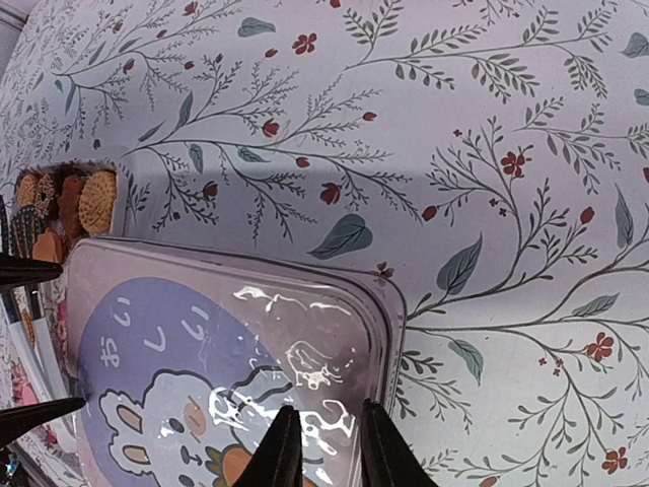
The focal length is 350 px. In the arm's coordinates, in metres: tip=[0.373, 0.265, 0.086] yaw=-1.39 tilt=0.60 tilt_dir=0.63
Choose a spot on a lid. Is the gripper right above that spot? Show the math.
Lid: pixel (193, 342)
Spot straight below the gripper: (339, 405)
Offset right in the image ≈ -0.060 m
Offset up in the image ≈ 0.017 m
Image right, in the arm's axes = (cos(yaw), sin(yaw)) = (cos(-1.39), sin(-1.39)) = (0.180, -0.984)
Image up, in the arm's axes = (-sin(yaw), cos(yaw)) = (0.984, 0.180)
Move = offset right · image right + offset up · image up = -0.060 · (0.180, -0.984) + 0.017 · (0.984, 0.180) = (0.006, 0.062) m
Target = tip + move = (0.373, 0.265) + (0.006, 0.062) = (0.379, 0.327) m
Length of the move = √(0.006² + 0.062²) = 0.062 m
Lined up (within 0.02 m)? 0.062 ≥ 0.02, so no
